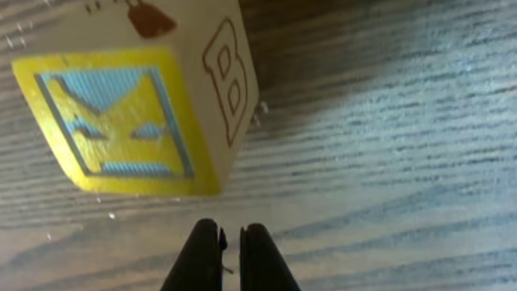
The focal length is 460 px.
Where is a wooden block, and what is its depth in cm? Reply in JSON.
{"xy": [136, 79], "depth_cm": 6.9}
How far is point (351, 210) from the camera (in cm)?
11.5
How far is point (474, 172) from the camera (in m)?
0.100
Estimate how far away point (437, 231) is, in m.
0.112
